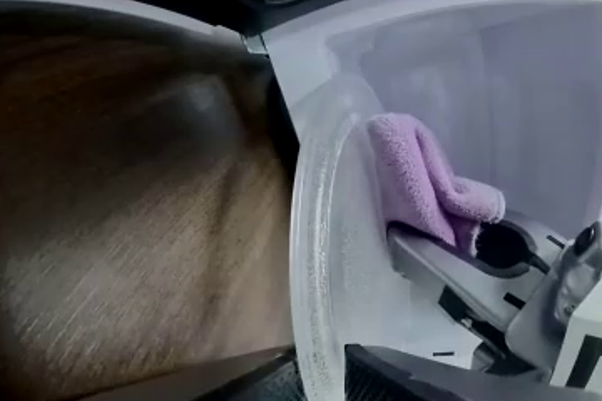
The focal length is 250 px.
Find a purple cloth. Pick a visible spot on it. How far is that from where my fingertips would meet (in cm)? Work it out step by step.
Where the fingertips would meet: pixel (344, 339), depth ≈ 11.0 cm
Purple cloth: pixel (422, 192), depth ≈ 14.0 cm
Ahead = object depth - fingertip depth = 14.0 - 11.0 = 3.0 cm
Right of the fingertips ≈ 4.7 cm
Down from the fingertips ≈ -7.1 cm
Total distance = √(ahead² + right² + down²) = √(3.0² + 4.7² + (-7.1)²) = 9.0 cm
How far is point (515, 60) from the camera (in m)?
0.24
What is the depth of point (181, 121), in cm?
9.2
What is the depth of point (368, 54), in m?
0.32
